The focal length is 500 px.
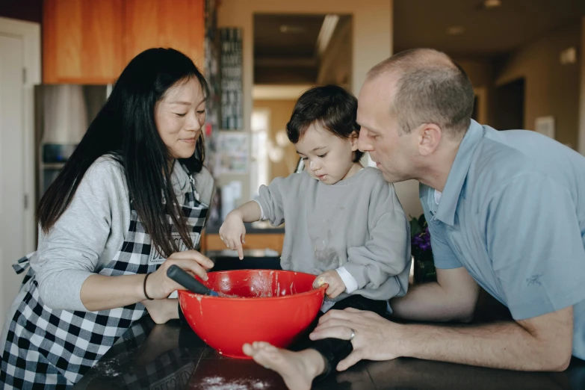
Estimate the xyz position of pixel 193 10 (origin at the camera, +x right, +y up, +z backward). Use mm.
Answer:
(-678, 1256, -3432)

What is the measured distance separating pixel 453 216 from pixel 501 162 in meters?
0.17

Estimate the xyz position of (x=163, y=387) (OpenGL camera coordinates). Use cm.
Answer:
(-22, -32, -84)

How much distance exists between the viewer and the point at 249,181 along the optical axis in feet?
14.5

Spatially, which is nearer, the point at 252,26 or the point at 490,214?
the point at 490,214

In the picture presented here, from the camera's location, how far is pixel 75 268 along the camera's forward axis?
112 centimetres

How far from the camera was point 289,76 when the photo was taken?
986 centimetres

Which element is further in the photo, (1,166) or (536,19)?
(536,19)

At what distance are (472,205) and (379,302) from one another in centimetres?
37

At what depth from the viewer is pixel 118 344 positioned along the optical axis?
1.06 metres

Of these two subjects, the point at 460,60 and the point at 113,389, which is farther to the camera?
the point at 460,60

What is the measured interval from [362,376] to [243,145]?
363cm

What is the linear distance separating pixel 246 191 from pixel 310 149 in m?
3.05

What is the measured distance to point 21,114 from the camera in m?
3.38

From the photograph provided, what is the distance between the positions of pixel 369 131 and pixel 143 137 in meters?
0.62

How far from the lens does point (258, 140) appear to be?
12.1 m

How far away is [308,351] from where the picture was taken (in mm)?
905

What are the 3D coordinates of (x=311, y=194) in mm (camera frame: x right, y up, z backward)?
(56, 1, -1460)

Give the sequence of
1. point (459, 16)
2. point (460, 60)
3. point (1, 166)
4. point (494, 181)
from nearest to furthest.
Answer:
point (494, 181) < point (1, 166) < point (459, 16) < point (460, 60)

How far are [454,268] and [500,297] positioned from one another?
148 millimetres

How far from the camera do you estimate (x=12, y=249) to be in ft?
11.0

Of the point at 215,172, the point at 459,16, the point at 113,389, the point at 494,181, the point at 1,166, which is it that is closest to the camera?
the point at 113,389

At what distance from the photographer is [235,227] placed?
1335 mm
